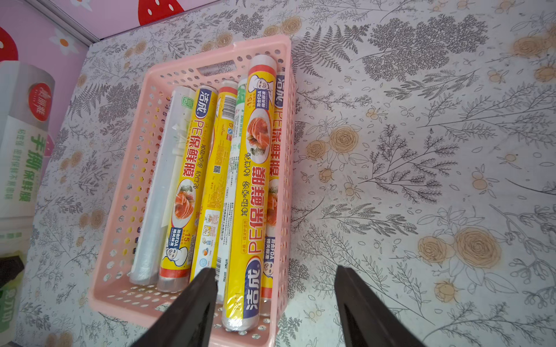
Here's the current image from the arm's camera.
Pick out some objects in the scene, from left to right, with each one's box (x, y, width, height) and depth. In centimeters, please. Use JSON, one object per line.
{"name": "pink plastic basket", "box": [89, 35, 207, 311], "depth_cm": 26.3}
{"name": "clear plastic wrap roll", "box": [130, 86, 65, 199], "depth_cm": 28.1}

